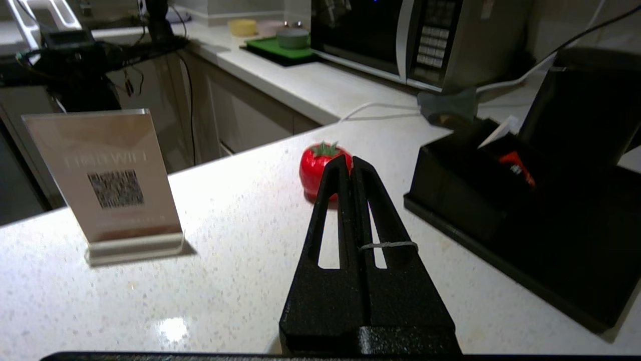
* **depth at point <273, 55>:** 1.029 meters
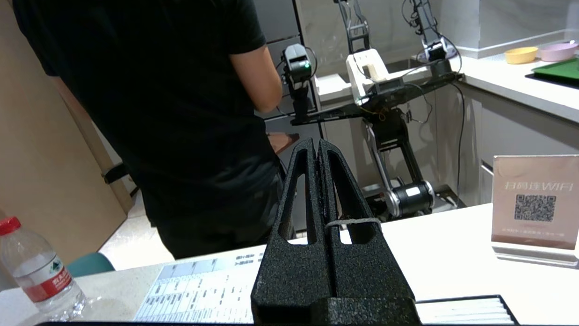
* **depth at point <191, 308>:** 0.494 meters
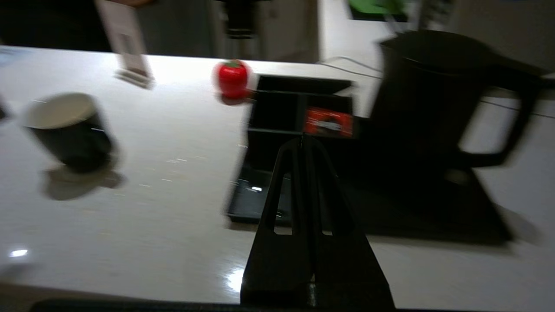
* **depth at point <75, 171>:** 0.420 meters
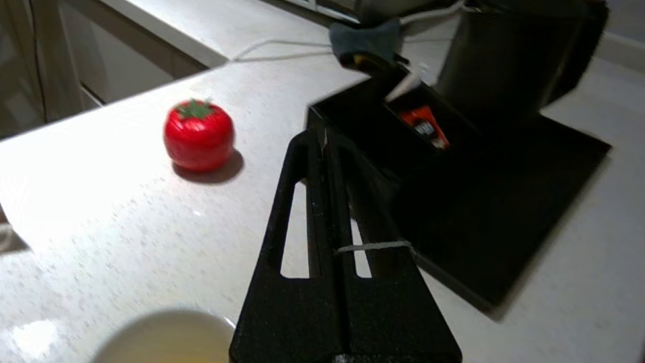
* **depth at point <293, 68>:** 0.677 meters
